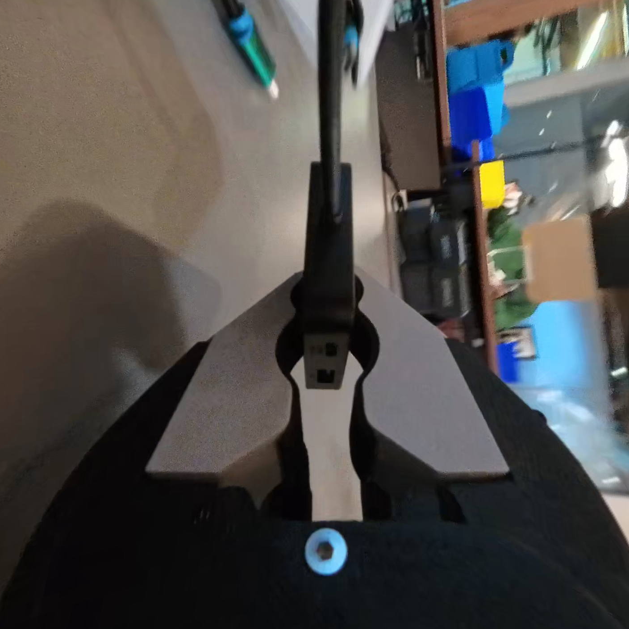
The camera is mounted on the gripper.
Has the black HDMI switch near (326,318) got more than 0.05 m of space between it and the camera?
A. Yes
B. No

A

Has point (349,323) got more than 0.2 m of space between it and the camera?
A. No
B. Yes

A

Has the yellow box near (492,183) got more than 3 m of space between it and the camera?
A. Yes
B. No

B

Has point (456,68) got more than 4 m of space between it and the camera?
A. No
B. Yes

A

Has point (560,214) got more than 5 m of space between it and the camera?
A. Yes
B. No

B

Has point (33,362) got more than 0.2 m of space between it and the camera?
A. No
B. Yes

A

